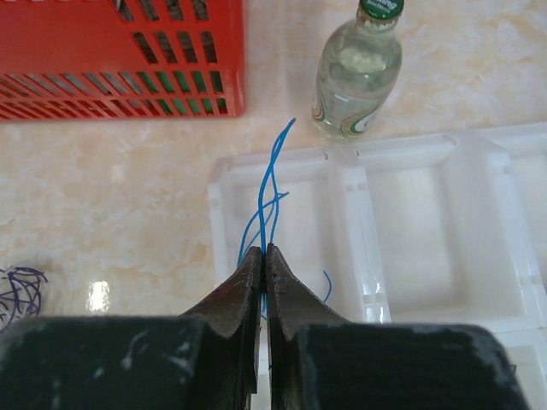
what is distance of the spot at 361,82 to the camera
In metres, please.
Around 0.255 m.
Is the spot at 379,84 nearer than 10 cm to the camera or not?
no
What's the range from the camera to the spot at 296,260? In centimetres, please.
Approximately 33.9 cm.
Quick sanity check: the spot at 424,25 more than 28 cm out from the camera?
yes
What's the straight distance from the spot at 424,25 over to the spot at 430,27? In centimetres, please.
My estimate is 0.8 cm.
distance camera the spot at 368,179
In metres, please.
That's 0.352 m.
